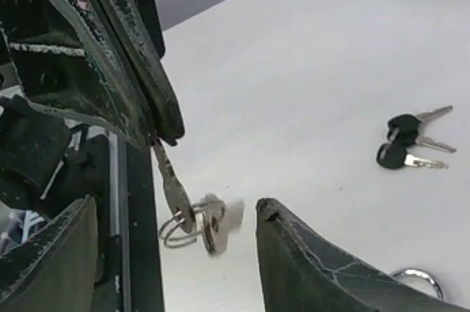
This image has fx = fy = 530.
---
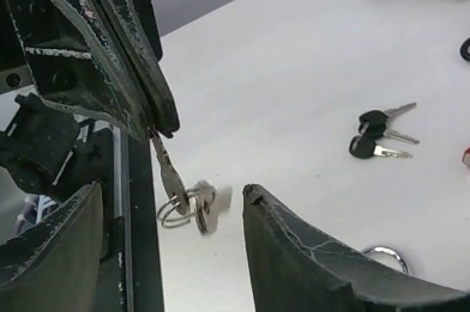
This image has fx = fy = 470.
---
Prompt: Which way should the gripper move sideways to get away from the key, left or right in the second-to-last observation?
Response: left

